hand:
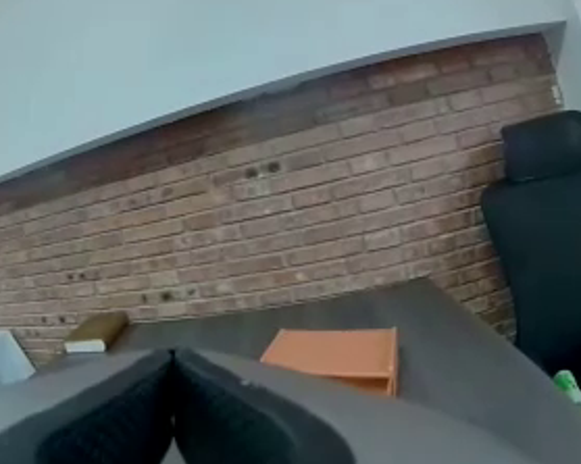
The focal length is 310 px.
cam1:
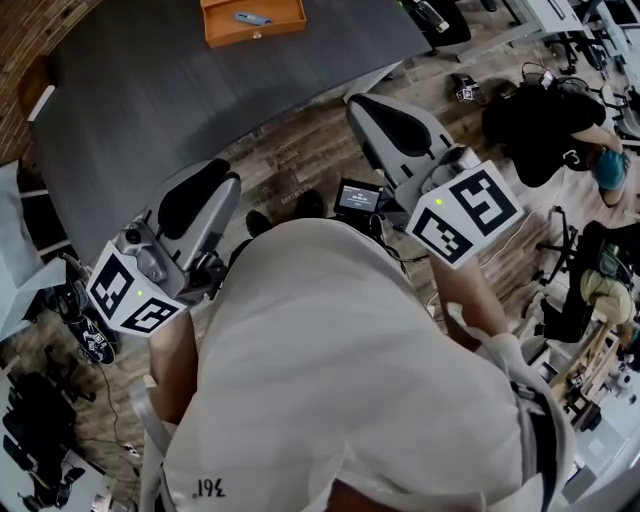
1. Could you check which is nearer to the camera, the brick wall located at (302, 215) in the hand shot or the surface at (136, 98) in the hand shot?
The surface at (136, 98) in the hand shot
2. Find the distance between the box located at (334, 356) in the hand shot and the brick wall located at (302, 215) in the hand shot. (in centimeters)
47.9 centimeters
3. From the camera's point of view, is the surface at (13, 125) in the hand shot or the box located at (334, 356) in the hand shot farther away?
The surface at (13, 125) in the hand shot
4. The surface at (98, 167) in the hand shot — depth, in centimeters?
93.0 centimeters
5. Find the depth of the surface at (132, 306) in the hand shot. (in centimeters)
102.6 centimeters
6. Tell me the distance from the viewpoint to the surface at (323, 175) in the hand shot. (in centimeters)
96.6 centimeters
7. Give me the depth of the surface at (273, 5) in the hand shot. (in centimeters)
75.0 centimeters
